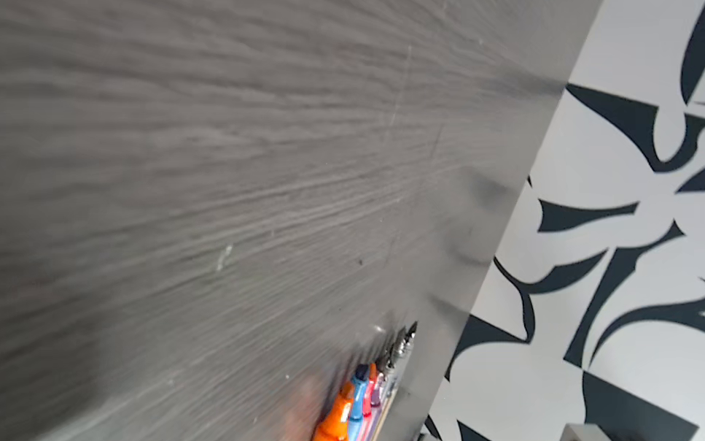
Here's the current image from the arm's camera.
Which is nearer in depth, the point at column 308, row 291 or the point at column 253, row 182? the point at column 253, row 182
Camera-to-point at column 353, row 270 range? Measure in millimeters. roughly 189 mm
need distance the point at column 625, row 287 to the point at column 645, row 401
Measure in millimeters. roughly 148 mm
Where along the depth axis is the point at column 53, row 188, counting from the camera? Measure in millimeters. roughly 60 mm
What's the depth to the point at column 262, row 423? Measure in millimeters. roughly 163 mm
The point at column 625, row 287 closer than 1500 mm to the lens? yes
